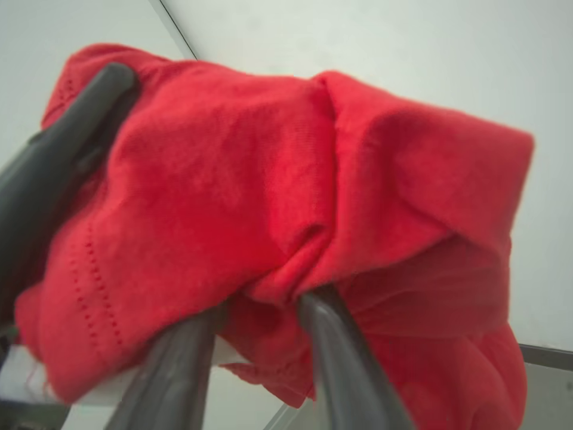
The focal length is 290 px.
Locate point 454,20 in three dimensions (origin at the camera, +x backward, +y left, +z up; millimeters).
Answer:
(-386, -214, 248)

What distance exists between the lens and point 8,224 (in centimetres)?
7.3

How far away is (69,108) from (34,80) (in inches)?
26.55

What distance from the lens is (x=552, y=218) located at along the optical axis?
42.3 cm

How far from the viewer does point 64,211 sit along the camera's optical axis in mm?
83

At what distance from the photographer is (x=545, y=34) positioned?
0.33 meters

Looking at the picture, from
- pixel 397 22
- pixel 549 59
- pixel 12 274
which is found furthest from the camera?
pixel 397 22

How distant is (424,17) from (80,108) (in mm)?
469

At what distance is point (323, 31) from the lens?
1.675ft

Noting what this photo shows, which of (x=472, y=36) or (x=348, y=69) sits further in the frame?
(x=348, y=69)

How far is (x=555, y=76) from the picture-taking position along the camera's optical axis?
346 millimetres

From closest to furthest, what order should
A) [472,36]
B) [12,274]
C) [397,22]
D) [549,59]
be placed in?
[12,274], [549,59], [472,36], [397,22]

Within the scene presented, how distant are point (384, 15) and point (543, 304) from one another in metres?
0.54

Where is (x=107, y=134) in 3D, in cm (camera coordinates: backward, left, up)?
(-8.7, 5.4, 2.4)

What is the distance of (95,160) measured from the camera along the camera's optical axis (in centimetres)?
8.5

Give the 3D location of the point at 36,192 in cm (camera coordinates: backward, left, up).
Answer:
(-7.6, 6.9, 0.7)

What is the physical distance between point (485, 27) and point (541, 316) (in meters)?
0.48

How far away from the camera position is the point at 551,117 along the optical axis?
14.53 inches

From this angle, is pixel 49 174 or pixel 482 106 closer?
pixel 49 174

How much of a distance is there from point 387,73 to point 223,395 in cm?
71.4

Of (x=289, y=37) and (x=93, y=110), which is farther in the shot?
(x=289, y=37)

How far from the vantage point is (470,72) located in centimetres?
40.6

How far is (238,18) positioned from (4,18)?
0.44 meters
